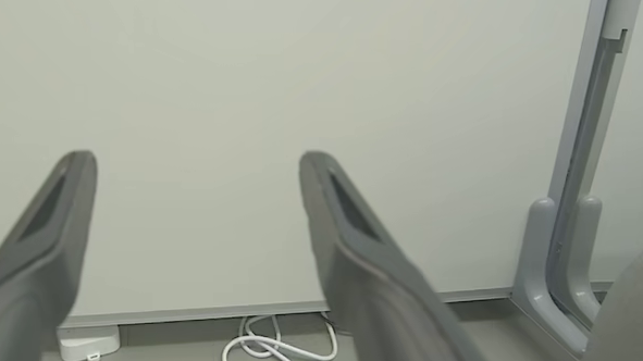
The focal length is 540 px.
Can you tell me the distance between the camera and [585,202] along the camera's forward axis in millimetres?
941

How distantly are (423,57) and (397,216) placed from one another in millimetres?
247

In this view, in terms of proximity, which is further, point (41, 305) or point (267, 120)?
point (267, 120)

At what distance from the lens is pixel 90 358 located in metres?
0.81

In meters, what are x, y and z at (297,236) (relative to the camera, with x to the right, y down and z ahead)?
(-0.038, 0.084, 0.826)

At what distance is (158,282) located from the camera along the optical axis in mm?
797

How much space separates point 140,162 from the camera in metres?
0.71

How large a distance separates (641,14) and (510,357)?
0.55 m

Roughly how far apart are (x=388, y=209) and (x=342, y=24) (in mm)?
295

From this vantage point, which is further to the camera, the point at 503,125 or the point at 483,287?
the point at 483,287

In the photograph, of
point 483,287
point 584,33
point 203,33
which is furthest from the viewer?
point 483,287

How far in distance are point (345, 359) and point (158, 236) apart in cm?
36.0

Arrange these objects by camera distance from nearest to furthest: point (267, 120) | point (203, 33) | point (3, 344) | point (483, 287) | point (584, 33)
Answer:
point (3, 344) → point (203, 33) → point (267, 120) → point (584, 33) → point (483, 287)

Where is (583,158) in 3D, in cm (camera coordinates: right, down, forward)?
(39.9, -3.8, 91.3)

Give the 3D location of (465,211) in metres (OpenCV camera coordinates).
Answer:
(0.217, 0.045, 0.892)

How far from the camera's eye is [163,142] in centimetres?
70.7

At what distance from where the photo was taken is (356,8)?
70.5cm

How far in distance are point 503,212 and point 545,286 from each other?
0.16 m

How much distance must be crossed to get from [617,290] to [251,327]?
0.53 m

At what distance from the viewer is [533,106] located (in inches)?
33.25

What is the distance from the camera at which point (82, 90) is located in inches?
25.44

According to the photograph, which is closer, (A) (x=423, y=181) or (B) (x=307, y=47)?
(B) (x=307, y=47)

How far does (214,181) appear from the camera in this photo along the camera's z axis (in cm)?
75.2
